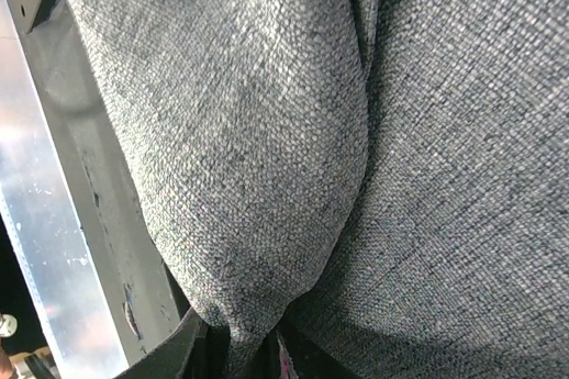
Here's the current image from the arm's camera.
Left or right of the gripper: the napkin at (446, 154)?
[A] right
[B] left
A
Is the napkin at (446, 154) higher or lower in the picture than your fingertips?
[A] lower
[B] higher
B
